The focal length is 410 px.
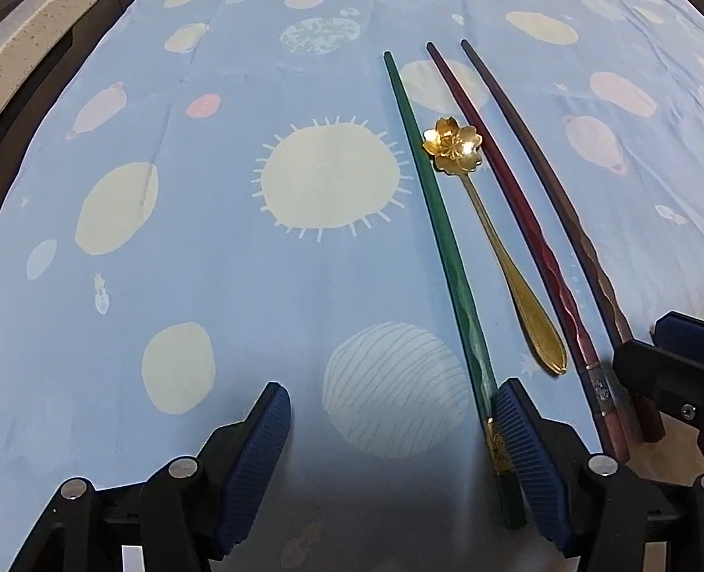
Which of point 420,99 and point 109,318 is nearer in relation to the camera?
point 109,318

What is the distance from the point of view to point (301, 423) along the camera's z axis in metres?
0.13

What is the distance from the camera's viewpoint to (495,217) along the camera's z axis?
0.16 m

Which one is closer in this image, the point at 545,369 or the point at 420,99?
the point at 545,369

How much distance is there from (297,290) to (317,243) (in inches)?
0.82

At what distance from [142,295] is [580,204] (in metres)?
0.19

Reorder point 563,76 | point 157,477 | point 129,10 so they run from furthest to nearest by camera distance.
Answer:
point 129,10 → point 563,76 → point 157,477

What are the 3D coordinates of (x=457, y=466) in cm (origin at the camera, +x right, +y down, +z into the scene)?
(3.3, 5.8, 11.8)

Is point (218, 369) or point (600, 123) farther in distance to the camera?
point (600, 123)

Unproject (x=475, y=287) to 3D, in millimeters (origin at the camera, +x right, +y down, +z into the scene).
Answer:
(45, 1, 144)

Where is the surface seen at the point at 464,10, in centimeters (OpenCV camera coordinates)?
(7.5, -19.6, 23.2)

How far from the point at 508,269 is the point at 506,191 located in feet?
0.12

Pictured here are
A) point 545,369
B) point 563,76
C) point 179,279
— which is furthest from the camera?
point 563,76

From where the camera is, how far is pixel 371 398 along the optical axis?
0.13m

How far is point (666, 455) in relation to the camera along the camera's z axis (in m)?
0.11

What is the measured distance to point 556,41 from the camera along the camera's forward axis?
0.705ft

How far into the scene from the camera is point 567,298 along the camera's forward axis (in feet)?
0.45

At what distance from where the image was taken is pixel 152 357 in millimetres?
140

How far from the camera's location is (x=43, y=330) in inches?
5.80

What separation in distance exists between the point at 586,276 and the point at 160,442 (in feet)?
0.57

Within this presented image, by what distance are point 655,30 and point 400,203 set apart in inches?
13.03

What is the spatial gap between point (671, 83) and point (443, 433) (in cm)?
29.2

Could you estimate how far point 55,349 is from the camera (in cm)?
14.3
